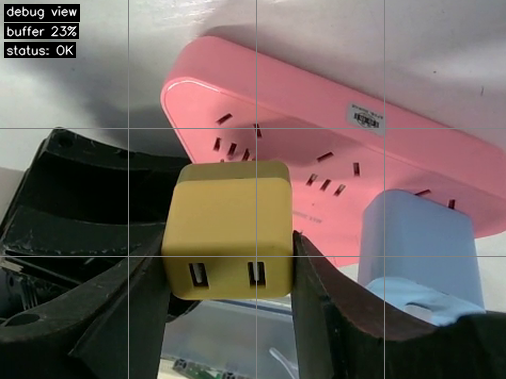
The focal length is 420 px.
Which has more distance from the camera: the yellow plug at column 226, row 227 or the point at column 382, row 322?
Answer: yellow plug at column 226, row 227
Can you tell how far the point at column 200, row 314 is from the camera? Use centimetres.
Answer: 55.4
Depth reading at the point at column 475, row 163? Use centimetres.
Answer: 16.5
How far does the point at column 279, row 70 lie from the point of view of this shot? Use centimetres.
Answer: 16.5
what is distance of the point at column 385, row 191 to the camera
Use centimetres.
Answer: 17.2
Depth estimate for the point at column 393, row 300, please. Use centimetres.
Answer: 15.6
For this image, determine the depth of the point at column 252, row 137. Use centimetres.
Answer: 16.9
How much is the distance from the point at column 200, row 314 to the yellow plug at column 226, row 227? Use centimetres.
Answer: 45.6
